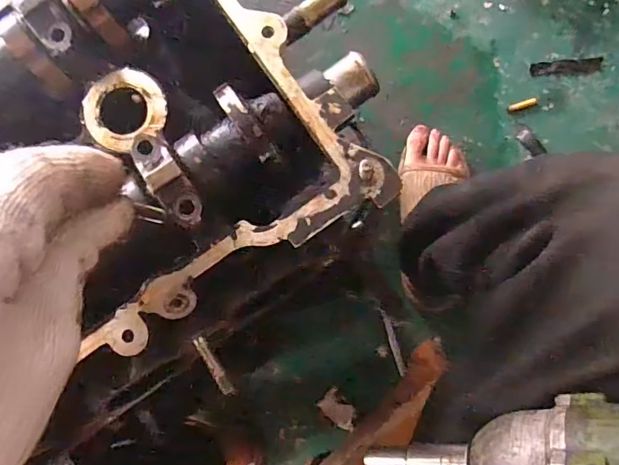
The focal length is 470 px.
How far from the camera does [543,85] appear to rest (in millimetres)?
688

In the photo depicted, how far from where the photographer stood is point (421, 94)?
765 millimetres

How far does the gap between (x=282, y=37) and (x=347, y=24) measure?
591 millimetres

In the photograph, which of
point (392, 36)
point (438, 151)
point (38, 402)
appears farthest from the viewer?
point (392, 36)

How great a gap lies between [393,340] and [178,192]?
1.878 ft

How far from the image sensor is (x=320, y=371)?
0.761 meters

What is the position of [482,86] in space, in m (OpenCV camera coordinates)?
(0.272, -0.228, 0.725)

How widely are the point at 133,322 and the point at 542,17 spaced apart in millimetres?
729

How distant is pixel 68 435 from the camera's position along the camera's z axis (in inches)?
19.31

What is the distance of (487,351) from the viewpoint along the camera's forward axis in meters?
0.310

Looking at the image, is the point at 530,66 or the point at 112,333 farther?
the point at 530,66

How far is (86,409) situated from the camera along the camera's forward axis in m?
0.516

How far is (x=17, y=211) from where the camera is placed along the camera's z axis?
0.432ft

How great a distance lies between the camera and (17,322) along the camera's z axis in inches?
5.31

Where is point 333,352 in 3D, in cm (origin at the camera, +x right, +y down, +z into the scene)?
(4.1, 19.8, 75.7)

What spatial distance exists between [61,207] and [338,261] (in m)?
0.617

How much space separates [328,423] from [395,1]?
687mm

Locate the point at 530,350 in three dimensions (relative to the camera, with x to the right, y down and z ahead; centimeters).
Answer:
(13.9, 7.4, 28.2)

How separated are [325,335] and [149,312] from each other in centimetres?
55.3

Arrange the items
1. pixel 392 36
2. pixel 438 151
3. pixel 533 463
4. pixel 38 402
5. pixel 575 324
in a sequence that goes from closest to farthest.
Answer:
pixel 38 402 → pixel 533 463 → pixel 575 324 → pixel 438 151 → pixel 392 36

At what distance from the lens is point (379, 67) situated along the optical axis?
77.7 centimetres

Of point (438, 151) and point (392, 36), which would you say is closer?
point (438, 151)
